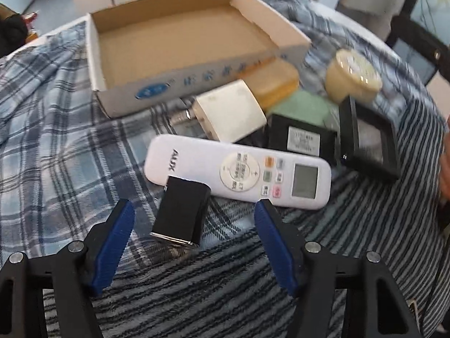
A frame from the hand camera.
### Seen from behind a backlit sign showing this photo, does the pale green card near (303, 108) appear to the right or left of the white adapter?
left

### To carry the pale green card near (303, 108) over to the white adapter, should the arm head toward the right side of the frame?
no

